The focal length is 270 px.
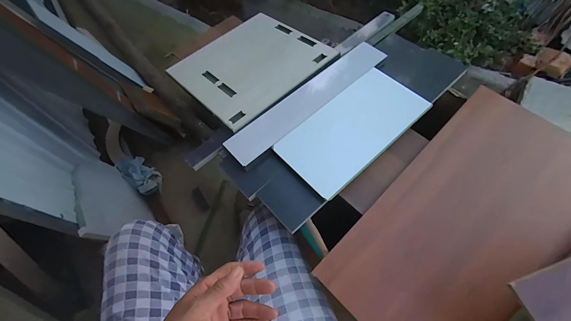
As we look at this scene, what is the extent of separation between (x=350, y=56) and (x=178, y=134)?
83.9 cm

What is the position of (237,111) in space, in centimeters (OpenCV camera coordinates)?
(-9.8, -10.1, 54.9)

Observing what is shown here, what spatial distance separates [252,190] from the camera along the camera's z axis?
48.1cm

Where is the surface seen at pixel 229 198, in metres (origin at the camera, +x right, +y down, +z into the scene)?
(-0.219, 0.149, 1.057)

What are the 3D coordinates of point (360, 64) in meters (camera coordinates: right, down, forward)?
(0.166, -0.214, 0.596)

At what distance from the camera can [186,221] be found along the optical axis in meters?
1.035

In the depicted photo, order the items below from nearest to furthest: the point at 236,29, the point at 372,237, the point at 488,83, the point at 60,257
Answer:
the point at 372,237 < the point at 236,29 < the point at 60,257 < the point at 488,83

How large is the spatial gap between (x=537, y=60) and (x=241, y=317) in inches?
77.53

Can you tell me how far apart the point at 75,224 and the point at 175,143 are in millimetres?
563

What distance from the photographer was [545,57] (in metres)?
1.453

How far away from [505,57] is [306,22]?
1178 mm

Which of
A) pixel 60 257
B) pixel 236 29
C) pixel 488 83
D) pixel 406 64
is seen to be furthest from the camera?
pixel 488 83

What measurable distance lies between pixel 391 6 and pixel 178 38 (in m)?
1.260

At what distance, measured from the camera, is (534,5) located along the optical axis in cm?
144.9

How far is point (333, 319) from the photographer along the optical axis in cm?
41.8

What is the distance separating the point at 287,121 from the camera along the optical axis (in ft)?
1.737

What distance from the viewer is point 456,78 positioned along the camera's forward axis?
0.587 m

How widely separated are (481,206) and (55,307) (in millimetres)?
1353

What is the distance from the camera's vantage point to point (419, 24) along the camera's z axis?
4.342 ft

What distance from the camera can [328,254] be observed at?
1.402ft

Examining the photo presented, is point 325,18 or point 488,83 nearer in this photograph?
point 488,83

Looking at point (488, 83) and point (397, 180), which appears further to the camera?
point (488, 83)

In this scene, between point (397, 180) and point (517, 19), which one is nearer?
point (397, 180)
